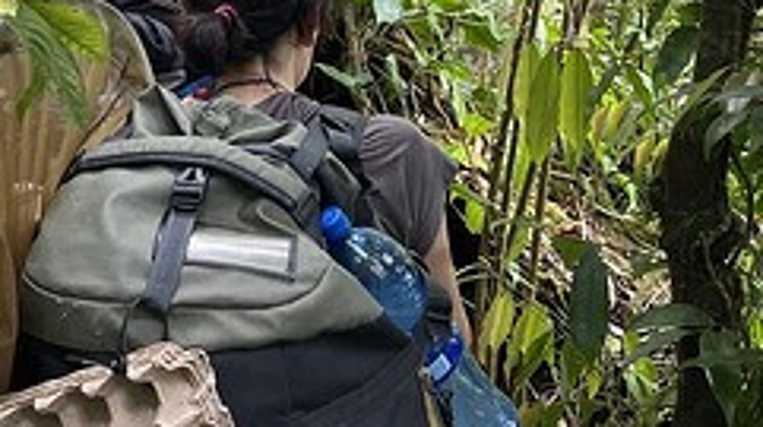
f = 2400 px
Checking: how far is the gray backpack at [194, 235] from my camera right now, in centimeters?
Measured from the camera, the gray backpack at [194, 235] is 226 cm away.
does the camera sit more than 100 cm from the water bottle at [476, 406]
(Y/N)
Y
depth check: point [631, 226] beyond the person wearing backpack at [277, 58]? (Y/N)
Y
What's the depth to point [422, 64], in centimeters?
The camera sees point [422, 64] at a depth of 383 cm.
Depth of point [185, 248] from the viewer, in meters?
The range from the camera to point [185, 248] is 2.24 m.
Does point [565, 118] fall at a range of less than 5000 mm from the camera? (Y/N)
Y
